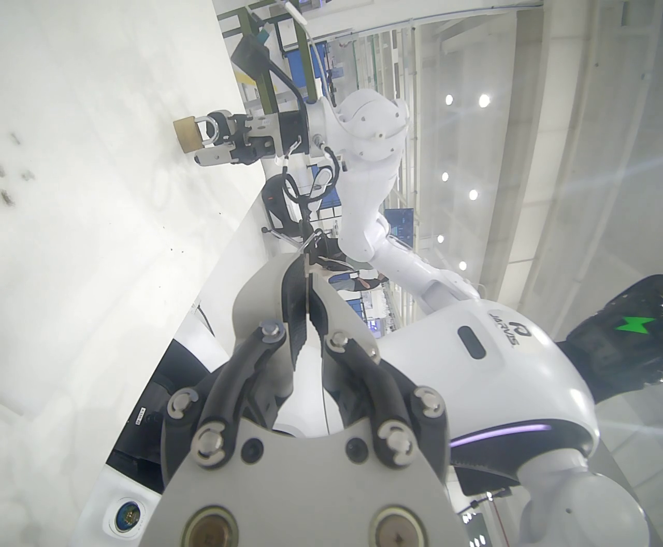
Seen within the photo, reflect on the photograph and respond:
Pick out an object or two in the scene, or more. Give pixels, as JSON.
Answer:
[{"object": "key", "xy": [307, 268]}]

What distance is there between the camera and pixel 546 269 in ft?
13.503

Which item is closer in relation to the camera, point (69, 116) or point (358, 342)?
point (358, 342)

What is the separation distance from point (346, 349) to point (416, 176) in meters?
6.013

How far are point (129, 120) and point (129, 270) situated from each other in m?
0.174

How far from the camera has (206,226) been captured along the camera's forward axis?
406 mm

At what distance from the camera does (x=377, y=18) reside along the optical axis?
3807 mm

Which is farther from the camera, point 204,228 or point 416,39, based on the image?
point 416,39

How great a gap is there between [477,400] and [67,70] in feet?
1.998

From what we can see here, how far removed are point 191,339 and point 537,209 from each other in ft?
17.754

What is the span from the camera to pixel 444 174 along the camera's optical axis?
506.9 cm

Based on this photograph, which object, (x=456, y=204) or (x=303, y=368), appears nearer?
(x=303, y=368)

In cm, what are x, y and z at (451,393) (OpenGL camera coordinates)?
(21.4, -18.1, -37.3)

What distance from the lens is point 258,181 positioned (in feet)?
2.304

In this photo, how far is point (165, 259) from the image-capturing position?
0.299 m

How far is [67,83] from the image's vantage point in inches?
7.52

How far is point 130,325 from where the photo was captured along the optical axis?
0.775ft

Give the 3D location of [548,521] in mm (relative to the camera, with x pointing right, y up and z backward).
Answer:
(296, -308, -264)
